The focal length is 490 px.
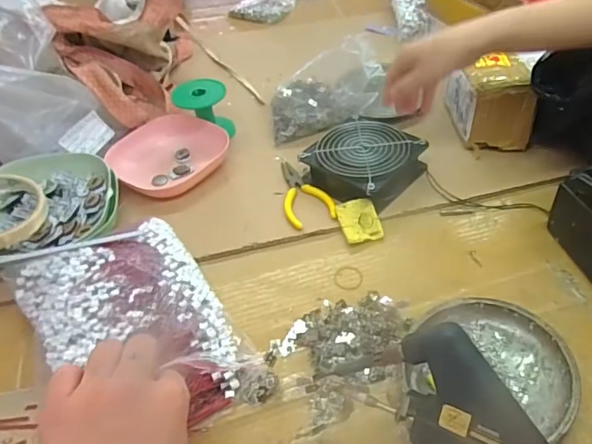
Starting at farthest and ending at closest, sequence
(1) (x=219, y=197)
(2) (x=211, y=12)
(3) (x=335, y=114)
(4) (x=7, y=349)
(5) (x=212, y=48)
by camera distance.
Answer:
(2) (x=211, y=12), (5) (x=212, y=48), (3) (x=335, y=114), (1) (x=219, y=197), (4) (x=7, y=349)

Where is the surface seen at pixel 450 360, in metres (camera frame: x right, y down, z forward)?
(0.094, 0.083, 0.286)

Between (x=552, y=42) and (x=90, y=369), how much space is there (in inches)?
19.66

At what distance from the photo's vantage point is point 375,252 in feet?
1.728

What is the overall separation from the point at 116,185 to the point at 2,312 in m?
0.168

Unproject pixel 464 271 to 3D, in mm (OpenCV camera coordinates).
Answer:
(178, 53, 497)

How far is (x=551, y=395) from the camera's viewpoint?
384 mm

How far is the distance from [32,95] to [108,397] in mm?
426

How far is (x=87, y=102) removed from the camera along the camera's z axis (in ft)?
2.174

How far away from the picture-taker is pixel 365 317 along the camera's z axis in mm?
466

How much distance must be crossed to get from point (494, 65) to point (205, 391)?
1.616ft

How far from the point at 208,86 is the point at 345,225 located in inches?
11.44

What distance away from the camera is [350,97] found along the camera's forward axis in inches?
27.08

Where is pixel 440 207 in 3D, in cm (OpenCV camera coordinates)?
(17.1, -1.8, 55.9)

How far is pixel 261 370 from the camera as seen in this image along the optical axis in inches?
17.47

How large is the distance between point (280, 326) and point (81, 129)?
374 millimetres

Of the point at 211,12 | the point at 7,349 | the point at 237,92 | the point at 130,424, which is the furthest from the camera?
the point at 211,12

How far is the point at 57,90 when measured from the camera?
63.4cm

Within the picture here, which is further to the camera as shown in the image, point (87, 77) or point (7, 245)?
point (87, 77)

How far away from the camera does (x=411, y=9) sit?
813 mm

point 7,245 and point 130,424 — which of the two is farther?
point 7,245

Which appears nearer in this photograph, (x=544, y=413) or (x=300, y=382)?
(x=544, y=413)

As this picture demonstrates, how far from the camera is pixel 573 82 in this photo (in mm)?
514
